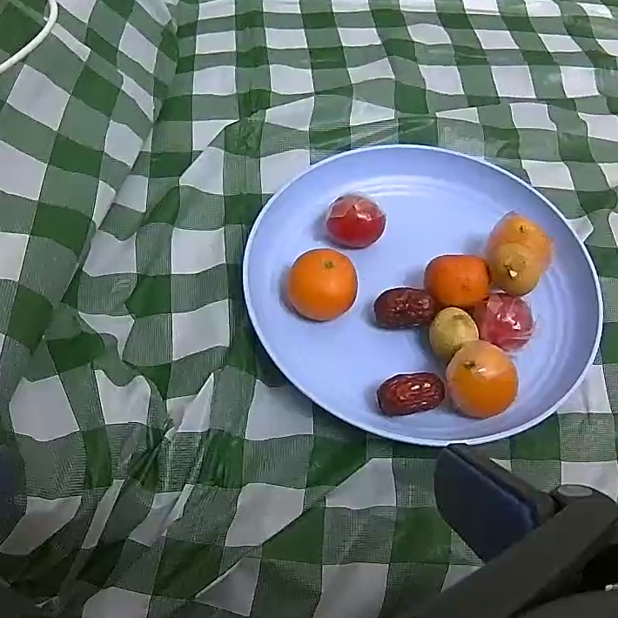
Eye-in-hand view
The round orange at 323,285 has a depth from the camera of 332mm.
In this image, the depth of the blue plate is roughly 384mm.
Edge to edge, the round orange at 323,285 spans 37mm.
